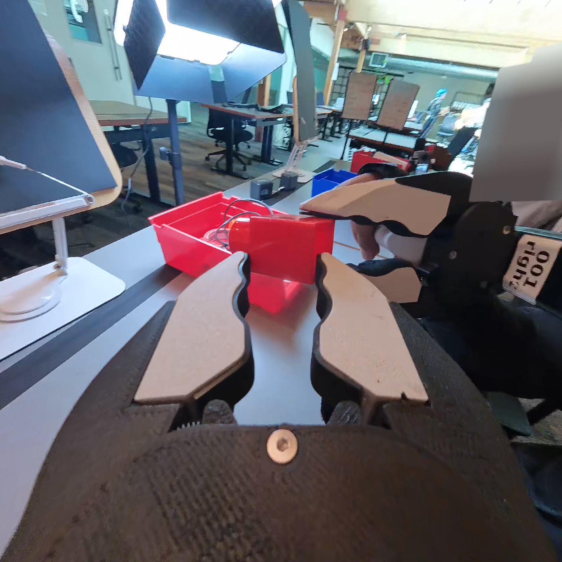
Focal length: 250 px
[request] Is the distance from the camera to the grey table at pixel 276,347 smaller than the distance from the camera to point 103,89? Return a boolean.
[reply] true
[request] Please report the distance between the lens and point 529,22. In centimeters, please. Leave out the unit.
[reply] 422.9
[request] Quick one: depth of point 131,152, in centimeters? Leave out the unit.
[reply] 199.3
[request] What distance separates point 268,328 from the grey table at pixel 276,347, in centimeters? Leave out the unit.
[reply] 3.9
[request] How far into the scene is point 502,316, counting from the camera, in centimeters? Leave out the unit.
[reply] 29.9
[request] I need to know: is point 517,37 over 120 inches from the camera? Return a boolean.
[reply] true
